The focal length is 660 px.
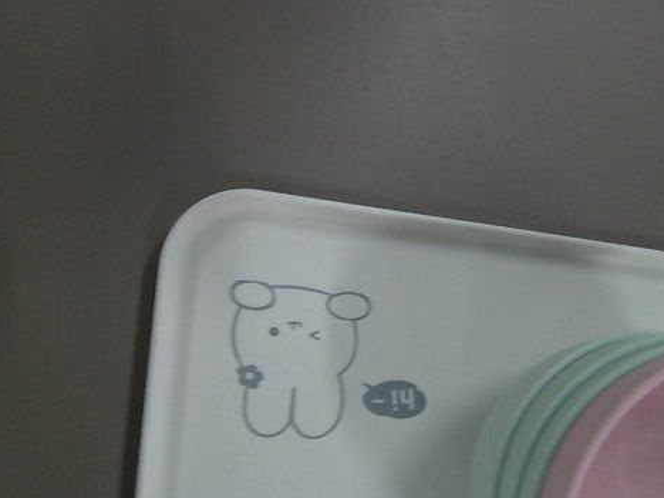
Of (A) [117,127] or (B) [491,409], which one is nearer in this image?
(A) [117,127]

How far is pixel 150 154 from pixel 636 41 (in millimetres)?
241

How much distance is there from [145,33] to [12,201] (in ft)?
0.279

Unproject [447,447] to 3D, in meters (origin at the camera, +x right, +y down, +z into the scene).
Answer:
(0.050, 0.086, 0.287)

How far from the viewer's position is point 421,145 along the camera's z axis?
0.973 ft

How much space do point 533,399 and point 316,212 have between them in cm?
11.1

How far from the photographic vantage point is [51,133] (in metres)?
0.255

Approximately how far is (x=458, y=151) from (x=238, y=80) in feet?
0.337

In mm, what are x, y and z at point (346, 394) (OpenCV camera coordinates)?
(6, 61, 276)

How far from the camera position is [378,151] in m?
0.291

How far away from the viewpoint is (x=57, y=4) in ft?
0.849

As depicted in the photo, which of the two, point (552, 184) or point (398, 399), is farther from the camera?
point (552, 184)

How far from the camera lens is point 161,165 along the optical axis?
0.265 m

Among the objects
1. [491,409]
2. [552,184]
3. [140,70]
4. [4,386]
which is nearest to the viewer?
[4,386]

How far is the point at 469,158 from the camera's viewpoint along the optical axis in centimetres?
30.2

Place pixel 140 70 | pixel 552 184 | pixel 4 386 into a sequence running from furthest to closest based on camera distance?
pixel 552 184 > pixel 140 70 > pixel 4 386

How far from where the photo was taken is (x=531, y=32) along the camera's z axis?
0.316 metres

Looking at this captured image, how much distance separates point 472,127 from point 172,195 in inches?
5.43

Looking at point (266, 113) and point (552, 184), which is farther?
point (552, 184)

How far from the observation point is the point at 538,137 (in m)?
0.313

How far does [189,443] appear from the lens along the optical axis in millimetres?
258

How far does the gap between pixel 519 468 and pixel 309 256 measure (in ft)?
0.375

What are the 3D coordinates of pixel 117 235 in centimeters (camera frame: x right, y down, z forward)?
(-8.4, -0.5, 25.8)
